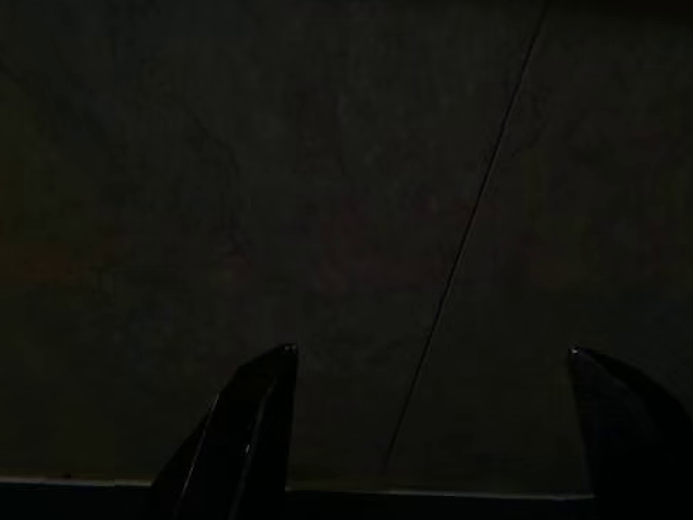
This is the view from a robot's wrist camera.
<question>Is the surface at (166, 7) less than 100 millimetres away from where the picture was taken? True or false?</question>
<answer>False</answer>
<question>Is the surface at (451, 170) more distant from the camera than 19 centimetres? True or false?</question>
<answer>True</answer>
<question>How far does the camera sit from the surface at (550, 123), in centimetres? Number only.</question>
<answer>34</answer>
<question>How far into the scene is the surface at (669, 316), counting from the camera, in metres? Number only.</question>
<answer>0.47</answer>
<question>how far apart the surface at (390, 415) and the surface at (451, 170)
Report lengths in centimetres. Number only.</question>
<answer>34</answer>
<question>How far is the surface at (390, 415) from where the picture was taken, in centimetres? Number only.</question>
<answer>62</answer>
